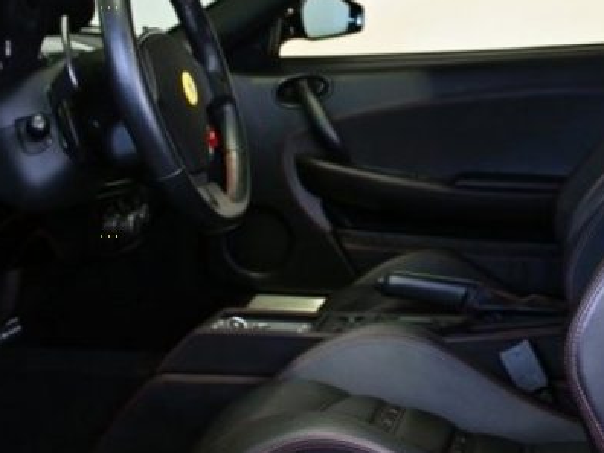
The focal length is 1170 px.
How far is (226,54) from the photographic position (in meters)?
2.46

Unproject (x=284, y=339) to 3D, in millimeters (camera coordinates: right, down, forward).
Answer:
(-25, 166, 1752)

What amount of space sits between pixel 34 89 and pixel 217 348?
0.47 m

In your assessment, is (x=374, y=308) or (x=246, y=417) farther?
(x=374, y=308)

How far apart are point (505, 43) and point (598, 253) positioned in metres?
1.32

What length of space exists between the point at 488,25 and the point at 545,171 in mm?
450

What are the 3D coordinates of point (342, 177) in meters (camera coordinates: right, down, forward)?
(0.08, -0.10, 2.44)

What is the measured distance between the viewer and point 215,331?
1.79 m

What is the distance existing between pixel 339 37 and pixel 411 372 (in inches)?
45.9

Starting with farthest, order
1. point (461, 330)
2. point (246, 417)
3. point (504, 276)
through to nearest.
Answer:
1. point (504, 276)
2. point (461, 330)
3. point (246, 417)

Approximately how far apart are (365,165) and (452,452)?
123 cm

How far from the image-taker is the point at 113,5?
1499 millimetres

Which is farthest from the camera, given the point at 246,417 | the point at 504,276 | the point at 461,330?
the point at 504,276

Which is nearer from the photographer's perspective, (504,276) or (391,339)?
(391,339)

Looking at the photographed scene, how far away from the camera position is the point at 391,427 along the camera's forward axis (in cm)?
133

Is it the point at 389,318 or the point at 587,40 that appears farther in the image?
the point at 587,40

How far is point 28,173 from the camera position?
1.74m

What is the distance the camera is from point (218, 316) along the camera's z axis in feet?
6.29

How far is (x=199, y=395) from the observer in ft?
5.79

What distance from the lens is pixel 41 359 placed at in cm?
200

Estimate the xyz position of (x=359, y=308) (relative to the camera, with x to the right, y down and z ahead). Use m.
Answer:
(0.10, 0.14, 1.96)

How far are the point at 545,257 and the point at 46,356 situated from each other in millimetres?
953

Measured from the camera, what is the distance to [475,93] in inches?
95.9
